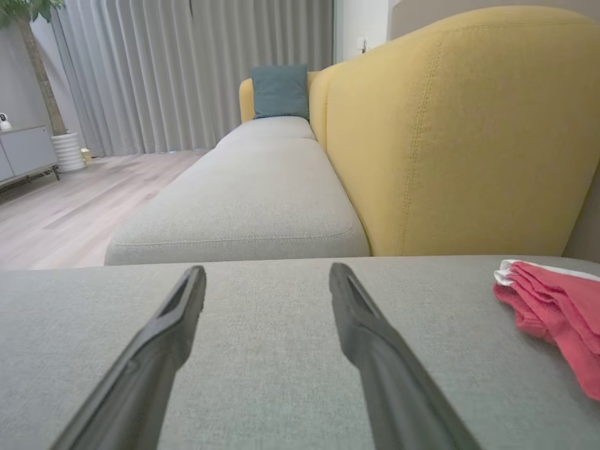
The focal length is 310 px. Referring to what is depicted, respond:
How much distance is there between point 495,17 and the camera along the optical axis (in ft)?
1.51

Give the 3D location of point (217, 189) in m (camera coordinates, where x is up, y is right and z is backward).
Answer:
(0.093, -0.215, -0.785)

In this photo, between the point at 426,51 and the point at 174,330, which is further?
the point at 426,51

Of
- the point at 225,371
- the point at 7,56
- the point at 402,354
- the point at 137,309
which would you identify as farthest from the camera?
the point at 7,56

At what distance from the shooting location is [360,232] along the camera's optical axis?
0.65m

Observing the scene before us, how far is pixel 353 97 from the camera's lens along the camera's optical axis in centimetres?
86.3

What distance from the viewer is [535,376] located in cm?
24.6

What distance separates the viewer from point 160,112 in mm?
3569

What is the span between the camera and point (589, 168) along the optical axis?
20.00 inches

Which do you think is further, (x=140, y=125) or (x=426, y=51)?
(x=140, y=125)

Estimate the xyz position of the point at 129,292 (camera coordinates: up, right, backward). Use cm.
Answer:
(-8.5, -21.4, -35.9)

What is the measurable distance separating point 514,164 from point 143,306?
552mm

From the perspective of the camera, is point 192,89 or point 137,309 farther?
point 192,89

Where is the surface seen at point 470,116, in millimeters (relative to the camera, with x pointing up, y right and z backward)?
(152, 238, -471)

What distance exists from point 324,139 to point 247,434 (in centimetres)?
154.0

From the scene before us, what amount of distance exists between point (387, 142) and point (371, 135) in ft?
0.36

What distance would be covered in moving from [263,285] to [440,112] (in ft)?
1.16

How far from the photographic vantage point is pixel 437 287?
14.25 inches

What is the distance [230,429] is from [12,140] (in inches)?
122.96

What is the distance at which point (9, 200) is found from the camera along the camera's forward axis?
2171mm

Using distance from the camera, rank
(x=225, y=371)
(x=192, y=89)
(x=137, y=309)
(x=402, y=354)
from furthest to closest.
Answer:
(x=192, y=89) → (x=137, y=309) → (x=225, y=371) → (x=402, y=354)

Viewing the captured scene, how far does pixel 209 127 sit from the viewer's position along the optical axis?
367.2 cm

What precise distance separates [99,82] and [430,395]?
14.436ft
